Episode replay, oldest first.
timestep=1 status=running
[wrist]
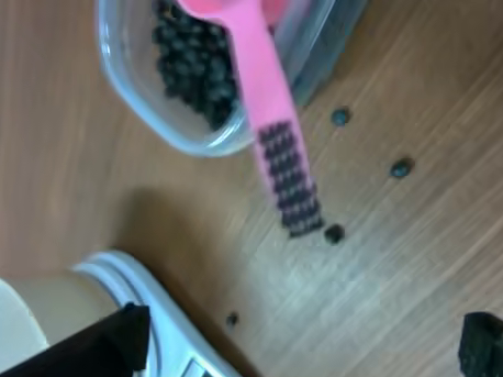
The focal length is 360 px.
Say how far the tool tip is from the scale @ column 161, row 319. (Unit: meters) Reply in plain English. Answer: The straight-line distance between the gripper tips and the scale @ column 161, row 319 is 0.244 m.
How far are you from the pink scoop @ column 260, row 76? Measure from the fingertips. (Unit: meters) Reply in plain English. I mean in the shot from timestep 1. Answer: From the fingertips, the distance to the pink scoop @ column 260, row 76 comes to 0.085 m.
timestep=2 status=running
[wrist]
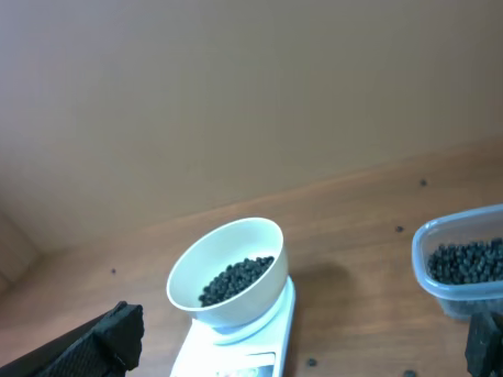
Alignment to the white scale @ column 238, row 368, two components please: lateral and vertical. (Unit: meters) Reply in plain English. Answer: Aiming the tool tip at the white scale @ column 238, row 368 without moving forward requires 0.081 m left and 0.288 m down.
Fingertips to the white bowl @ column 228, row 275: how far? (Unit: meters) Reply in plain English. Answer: The white bowl @ column 228, row 275 sits 0.432 m from the gripper's fingertips.
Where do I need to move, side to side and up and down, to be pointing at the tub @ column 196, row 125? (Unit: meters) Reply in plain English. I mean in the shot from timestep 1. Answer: The horizontal and vertical correction to target the tub @ column 196, row 125 is 0.056 m left and 0.030 m up.
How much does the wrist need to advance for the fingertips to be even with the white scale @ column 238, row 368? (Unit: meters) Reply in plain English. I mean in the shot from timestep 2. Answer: Along where the gripper points, the separation between its tips and the white scale @ column 238, row 368 is 0.226 m.
